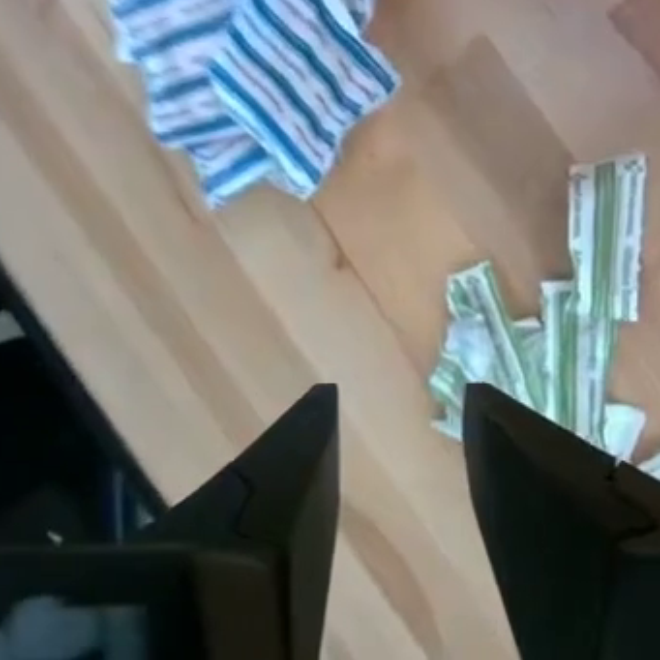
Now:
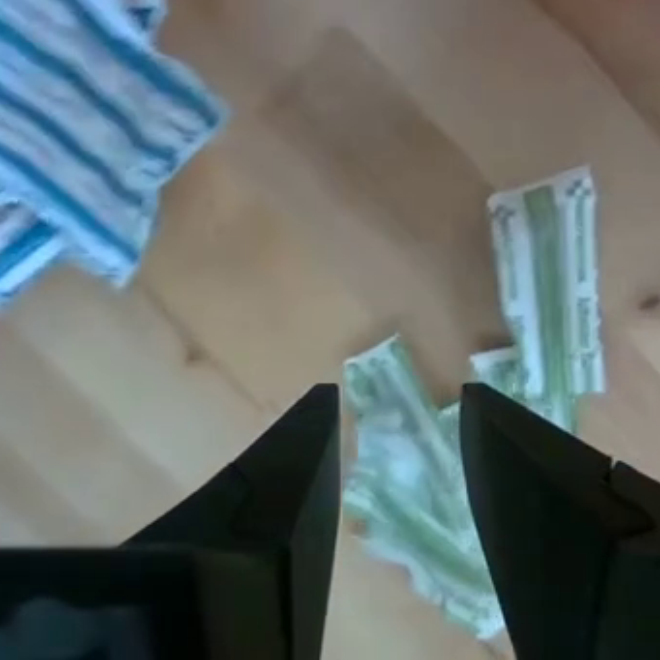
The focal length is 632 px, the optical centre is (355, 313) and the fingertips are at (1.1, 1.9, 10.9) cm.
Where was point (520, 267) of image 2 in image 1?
[584, 216]
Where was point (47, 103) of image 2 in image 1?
[284, 68]
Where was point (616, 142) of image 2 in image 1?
out of view
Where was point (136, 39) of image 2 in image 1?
[351, 31]
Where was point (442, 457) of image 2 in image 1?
[509, 355]
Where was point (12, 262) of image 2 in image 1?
[233, 175]
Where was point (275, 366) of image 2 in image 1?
[397, 277]
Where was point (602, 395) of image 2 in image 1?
[636, 324]
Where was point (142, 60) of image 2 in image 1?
[352, 44]
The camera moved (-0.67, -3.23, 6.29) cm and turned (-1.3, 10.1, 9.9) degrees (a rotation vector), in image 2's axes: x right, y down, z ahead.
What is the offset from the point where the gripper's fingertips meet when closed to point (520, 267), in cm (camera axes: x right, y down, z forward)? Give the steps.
Same point in image 1: (584, 216)
Lens distortion: small
With the camera's turn undone = (584, 216) rotated by (1.3, -10.1, -9.9) degrees = (445, 179)
Disparity in y = 179 - 267 = -88 px
Pixels from centre = 179 - 313 = -134 px
Depth = (focal length * move down - pixels from centre * move ahead) / disparity = (632 * (-3.23) - (-134) * 6.29) / (-88) = (-2041.36 - (-842.86)) / (-88) = -1198.5 / (-88) = 13.6 cm
Right of the camera = (x - centre x) * depth / focal length = (520 - 355) * 13.6 / 632 = 3.6 cm
Down from the camera = (y - centre y) * depth / focal length = (267 - 313) * 13.6 / 632 = -1.0 cm
From the fingertips = (right, down, depth) - fingertips = (3.6, -1.0, 13.6) - (1.1, 1.9, 10.9) = (2.5, -2.9, 2.7) cm
Between the fingers? no
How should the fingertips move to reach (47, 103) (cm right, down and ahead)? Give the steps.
Same point in image 1: (284, 68)
Lens distortion: small
With the camera's turn undone = (284, 68) rotated by (1.3, -10.1, -9.9) degrees = (122, 67)
Disparity in x = 122 - 47 = 75 px
Pixels from centre = 122 - 355 = -233 px
Depth = (focal length * move right - pixels from centre * move ahead) / disparity = (632 * (-0.67) - (-233) * 6.29) / 75 = (-423.44 - (-1465.57)) / 75 = 1042.13 / 75 = 13.9 cm
Right of the camera = (x - centre x) * depth / focal length = (47 - 355) * 13.9 / 632 = -6.8 cm
Down from the camera = (y - centre y) * depth / focal length = (103 - 313) * 13.9 / 632 = -4.6 cm
From the fingertips = (right, down, depth) - fingertips = (-6.8, -4.6, 13.9) - (1.1, 1.9, 10.9) = (-7.9, -6.5, 3.0) cm
Between the fingers? no
